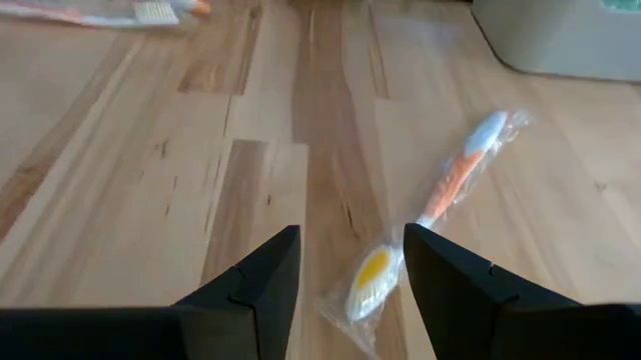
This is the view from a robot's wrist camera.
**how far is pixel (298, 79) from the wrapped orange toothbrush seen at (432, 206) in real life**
Roughly 12.8 cm.

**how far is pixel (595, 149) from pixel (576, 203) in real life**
Roughly 5.9 cm.

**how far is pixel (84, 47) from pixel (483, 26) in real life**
Roughly 33.0 cm.

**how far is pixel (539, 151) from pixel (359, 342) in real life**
Roughly 17.1 cm.

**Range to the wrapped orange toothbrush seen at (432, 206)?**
Roughly 17.5 cm.

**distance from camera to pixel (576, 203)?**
Roughly 18.7 cm.

